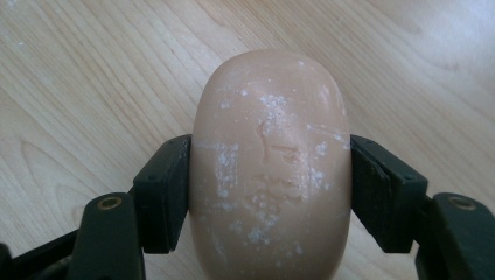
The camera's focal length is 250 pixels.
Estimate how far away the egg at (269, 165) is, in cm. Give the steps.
Physical size ≈ 5.4 cm
Edges: (190, 165), (350, 165)
Size in pixels = 350 - 190 = 160 px
Distance = focal length * physical size / size in pixels = 250 * 5.4 / 160 = 8.4 cm
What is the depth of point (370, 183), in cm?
7.9
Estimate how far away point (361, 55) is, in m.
0.158
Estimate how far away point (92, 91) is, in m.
0.144
